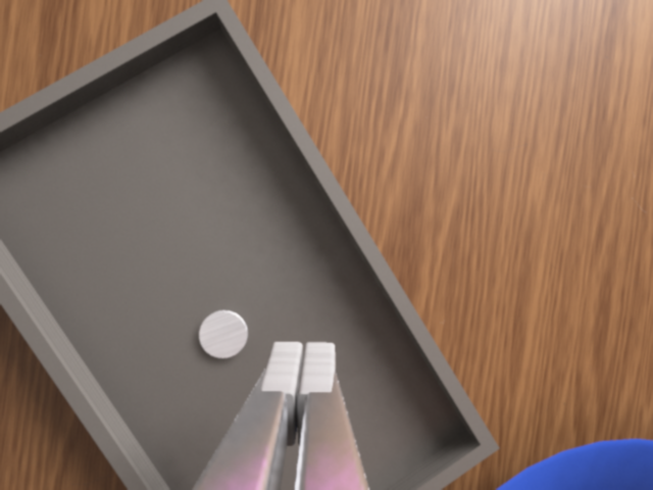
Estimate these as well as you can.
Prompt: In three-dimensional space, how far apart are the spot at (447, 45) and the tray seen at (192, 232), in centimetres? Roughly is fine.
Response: around 16 cm

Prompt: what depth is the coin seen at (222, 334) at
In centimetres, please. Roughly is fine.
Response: around 20 cm

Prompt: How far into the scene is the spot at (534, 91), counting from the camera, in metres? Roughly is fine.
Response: around 0.22 m

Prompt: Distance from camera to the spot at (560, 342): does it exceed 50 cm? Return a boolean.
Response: false

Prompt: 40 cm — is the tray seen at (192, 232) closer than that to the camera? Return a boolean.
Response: true

